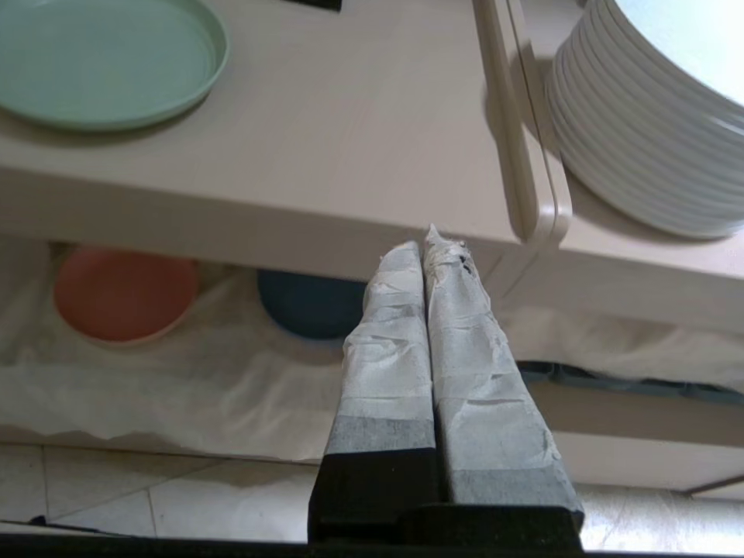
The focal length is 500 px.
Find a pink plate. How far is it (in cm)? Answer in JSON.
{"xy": [125, 291], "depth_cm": 72.8}
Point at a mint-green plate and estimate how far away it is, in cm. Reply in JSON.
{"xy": [91, 64], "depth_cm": 38.5}
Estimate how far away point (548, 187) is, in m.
0.39
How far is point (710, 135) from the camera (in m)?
0.34
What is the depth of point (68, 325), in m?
0.69
